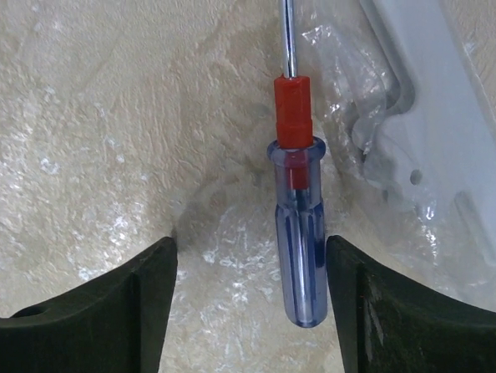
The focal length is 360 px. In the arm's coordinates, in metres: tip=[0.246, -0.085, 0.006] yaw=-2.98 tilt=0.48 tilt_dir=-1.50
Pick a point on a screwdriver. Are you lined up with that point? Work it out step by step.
Screwdriver: at (296, 151)
Where the gripper would land: (250, 237)
Gap right in the image ≈ 0.015 m
Gap up in the image ≈ 0.042 m
Image right, in the arm's axes = (cos(yaw), sin(yaw)) = (cos(-2.98), sin(-2.98)) = (-0.987, -0.161)
Image up, in the arm's axes = (-sin(yaw), cos(yaw)) = (0.161, -0.987)
Move = gap right × image right + gap up × image up = 0.015 × (-0.987, -0.161) + 0.042 × (0.161, -0.987) = (-0.008, -0.044) m
Goal = tip + move = (0.246, -0.085) + (-0.008, -0.044) = (0.238, -0.129) m
Distance to move = √((-0.008)² + (-0.044)²) = 0.045 m
Lined up (within 0.02 m)? 0.045 ≥ 0.02, so no
